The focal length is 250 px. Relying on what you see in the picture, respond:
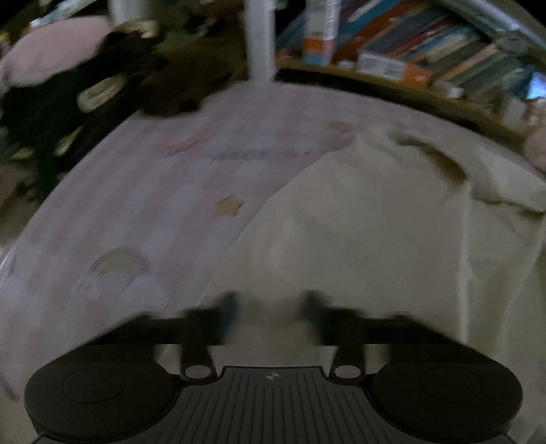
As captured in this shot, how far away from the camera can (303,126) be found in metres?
0.310

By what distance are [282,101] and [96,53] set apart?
441 millimetres

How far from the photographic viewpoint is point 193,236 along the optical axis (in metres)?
0.198

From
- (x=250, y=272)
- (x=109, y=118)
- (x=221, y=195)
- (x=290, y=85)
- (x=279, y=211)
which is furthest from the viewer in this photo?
(x=290, y=85)

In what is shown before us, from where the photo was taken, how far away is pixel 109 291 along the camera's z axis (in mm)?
165

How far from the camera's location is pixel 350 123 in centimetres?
32.0

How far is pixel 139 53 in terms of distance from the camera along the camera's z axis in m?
0.343

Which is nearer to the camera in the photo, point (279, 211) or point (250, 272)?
point (250, 272)

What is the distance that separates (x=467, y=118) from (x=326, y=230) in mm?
464

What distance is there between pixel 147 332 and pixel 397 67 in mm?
527

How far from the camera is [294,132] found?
0.299 m

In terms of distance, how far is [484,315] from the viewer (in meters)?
0.134

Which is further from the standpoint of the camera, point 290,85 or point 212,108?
point 290,85

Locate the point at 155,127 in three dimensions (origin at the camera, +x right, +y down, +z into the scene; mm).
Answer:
(-174, -155, 320)

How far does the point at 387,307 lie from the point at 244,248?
4.07 inches

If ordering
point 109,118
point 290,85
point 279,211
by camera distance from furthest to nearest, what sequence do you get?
point 290,85
point 109,118
point 279,211

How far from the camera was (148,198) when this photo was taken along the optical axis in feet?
0.741

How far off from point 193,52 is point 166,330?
406 millimetres

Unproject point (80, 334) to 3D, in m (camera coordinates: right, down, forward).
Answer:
(-0.147, 0.077, 0.139)

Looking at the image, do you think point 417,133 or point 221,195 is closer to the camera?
point 221,195

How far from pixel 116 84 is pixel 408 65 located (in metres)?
0.545

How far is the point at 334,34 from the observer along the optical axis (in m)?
0.367

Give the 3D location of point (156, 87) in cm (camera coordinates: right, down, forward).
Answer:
(-17.1, -21.1, 29.5)
